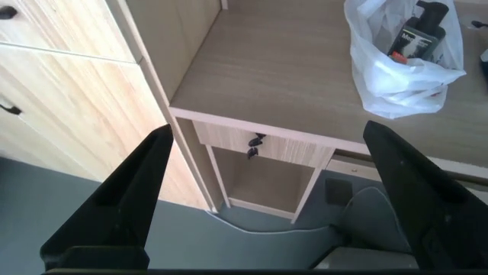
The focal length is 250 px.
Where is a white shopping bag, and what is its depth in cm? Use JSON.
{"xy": [381, 72], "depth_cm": 35.8}
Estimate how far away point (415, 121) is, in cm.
41.3
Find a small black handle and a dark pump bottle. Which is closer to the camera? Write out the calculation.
Small black handle: at (255, 143), depth ≈ 44.3 cm
Dark pump bottle: at (419, 34), depth ≈ 38.1 cm
Depths: 38.1 < 44.3
Closer: dark pump bottle
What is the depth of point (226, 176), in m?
0.790
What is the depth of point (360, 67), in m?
0.409
